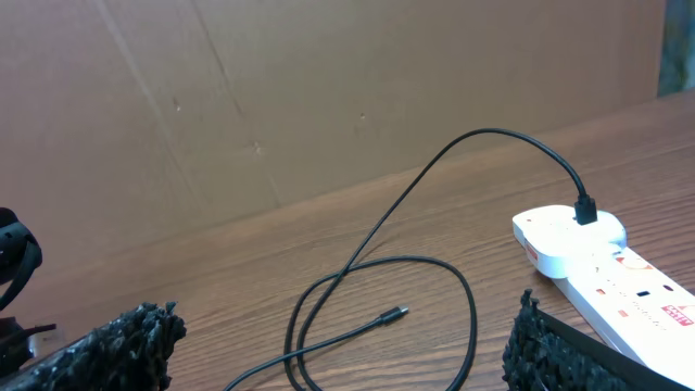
The gripper's remaining advance to be level with the connector at pixel [584, 205] is 18 cm.
From the hand's current position, the connector at pixel [584, 205] is to the right.
